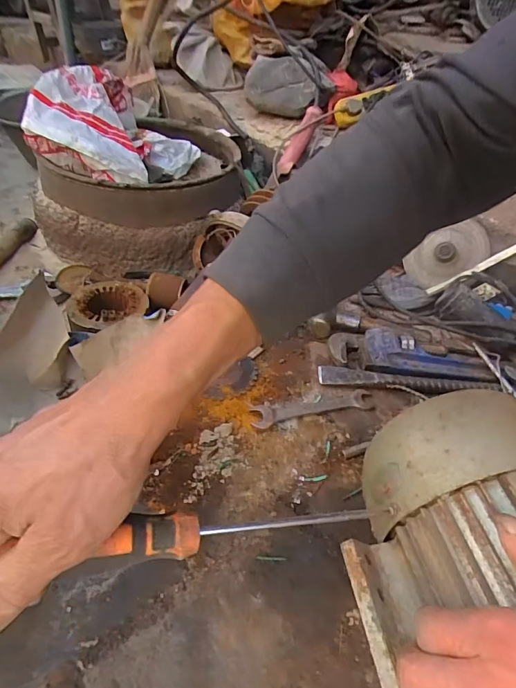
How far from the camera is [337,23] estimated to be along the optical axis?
1124mm

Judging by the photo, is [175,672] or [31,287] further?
[31,287]

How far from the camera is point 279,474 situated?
19.81 inches

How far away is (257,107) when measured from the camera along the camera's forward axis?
1137mm

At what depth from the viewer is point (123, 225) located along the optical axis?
2.527 feet

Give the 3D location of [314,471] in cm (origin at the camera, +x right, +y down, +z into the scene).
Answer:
(6.8, 15.4, 50.9)

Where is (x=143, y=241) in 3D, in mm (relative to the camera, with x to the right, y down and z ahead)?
(-208, -185, 763)

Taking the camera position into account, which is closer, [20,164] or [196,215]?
[196,215]

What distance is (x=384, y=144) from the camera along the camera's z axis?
0.233 meters

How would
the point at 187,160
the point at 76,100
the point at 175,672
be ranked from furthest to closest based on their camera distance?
the point at 187,160
the point at 76,100
the point at 175,672

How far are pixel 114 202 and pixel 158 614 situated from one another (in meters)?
0.634

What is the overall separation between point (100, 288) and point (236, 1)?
3.162ft

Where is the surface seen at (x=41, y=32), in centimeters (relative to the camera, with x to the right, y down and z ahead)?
(-99.5, -142.9, 193.1)

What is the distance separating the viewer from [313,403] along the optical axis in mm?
591

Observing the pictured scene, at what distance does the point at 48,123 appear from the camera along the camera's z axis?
2.363 feet

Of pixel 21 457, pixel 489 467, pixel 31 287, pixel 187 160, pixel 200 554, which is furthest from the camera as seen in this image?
pixel 187 160

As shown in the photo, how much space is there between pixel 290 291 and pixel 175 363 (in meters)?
0.075

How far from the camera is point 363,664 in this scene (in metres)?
0.371

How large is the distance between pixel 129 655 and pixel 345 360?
43.4 cm

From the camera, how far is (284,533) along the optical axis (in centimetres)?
44.6

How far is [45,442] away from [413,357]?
0.562 meters

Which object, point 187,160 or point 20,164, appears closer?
point 187,160

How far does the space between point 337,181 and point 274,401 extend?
39.0 centimetres
